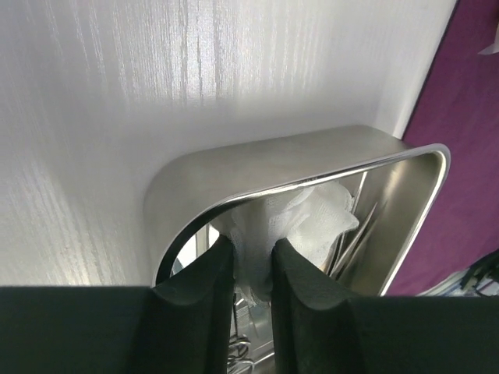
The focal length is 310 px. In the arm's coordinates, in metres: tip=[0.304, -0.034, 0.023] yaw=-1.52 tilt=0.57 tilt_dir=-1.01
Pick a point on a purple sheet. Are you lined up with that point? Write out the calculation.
Purple sheet: at (456, 114)
Going straight down, the gripper lands at: (238, 213)
Offset right in the picture ≈ 0.180 m
Offset up in the picture ≈ 0.023 m
Picture right, in the arm's axes = (cos(yaw), sin(yaw)) = (cos(-1.52), sin(-1.52)) = (0.051, -0.999)
Picture up, in the arm's axes = (-sin(yaw), cos(yaw)) = (0.999, 0.051)
Move = offset right · picture right + offset up · picture up = 0.180 · (0.051, -0.999) + 0.023 · (0.999, 0.051) = (0.032, -0.179) m
New position = tip + move = (0.304, -0.034) + (0.032, -0.179) = (0.336, -0.213) m
Length of the move = √(0.032² + (-0.179)²) = 0.182 m
Lined up (within 0.02 m)? 0.182 ≥ 0.02, so no
